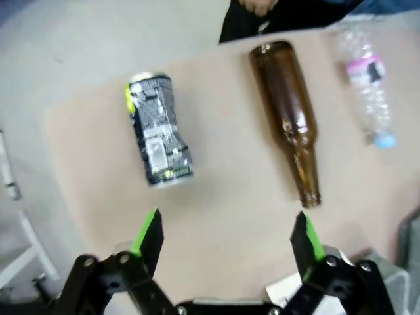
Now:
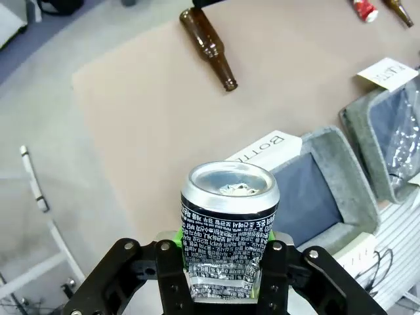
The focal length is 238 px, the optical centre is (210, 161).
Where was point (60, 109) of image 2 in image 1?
[40, 84]
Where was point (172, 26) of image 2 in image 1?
[230, 56]
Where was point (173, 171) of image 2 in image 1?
[201, 290]
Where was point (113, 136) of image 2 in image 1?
[113, 235]
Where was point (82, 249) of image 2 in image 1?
[55, 245]
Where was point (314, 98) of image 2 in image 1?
[386, 206]
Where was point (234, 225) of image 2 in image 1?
moved
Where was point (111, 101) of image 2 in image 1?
[109, 178]
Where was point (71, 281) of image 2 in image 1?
[42, 274]
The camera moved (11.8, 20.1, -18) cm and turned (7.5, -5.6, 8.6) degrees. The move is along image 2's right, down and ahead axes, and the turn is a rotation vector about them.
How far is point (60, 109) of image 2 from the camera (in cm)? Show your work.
Same point in image 1: (40, 84)
Lens distortion: too large to triangulate
Depth ≈ 136.6 cm
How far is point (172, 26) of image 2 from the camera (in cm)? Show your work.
Same point in image 1: (230, 56)
Lens distortion: too large to triangulate
Depth ≈ 46.4 cm
